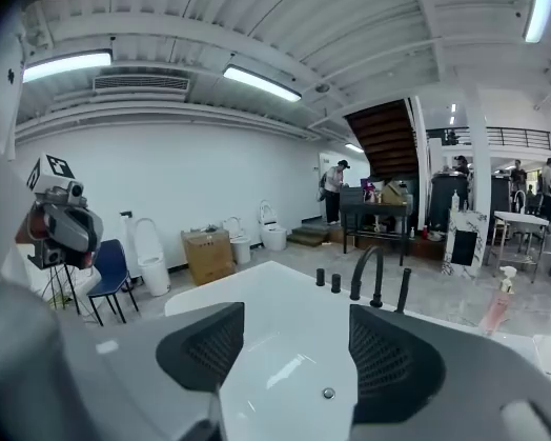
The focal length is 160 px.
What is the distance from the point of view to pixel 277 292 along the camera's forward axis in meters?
0.978

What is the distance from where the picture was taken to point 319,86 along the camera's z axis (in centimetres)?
181.3

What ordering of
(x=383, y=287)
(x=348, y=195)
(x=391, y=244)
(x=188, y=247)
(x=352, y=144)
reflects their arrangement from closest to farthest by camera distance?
(x=383, y=287)
(x=188, y=247)
(x=391, y=244)
(x=348, y=195)
(x=352, y=144)

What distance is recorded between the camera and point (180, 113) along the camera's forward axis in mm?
2084

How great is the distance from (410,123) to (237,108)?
353.3 cm

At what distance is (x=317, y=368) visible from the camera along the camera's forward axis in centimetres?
62.2

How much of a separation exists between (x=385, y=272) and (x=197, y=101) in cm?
408.1

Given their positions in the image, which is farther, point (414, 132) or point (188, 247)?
point (414, 132)

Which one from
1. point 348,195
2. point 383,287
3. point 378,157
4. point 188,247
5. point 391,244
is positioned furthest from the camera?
point 378,157

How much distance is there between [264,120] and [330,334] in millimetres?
3366

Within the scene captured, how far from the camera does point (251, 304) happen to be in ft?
3.210

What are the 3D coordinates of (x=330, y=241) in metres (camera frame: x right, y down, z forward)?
(1.179, 0.448, 3.246)

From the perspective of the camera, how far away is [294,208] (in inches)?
161.13

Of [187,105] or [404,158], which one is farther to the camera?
[404,158]

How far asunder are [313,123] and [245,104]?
1.481m

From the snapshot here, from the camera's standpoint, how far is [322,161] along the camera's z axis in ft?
15.129

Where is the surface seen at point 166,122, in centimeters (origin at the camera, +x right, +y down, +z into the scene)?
(-183.9, -162.3, 222.0)

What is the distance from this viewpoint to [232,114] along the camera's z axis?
249.4 centimetres

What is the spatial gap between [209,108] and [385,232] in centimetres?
356.8

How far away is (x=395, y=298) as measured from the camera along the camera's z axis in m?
1.210

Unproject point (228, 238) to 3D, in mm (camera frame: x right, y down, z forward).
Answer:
(-664, 247, 2227)

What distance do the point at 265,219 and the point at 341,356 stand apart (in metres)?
2.938

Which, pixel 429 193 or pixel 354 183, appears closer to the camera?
pixel 429 193
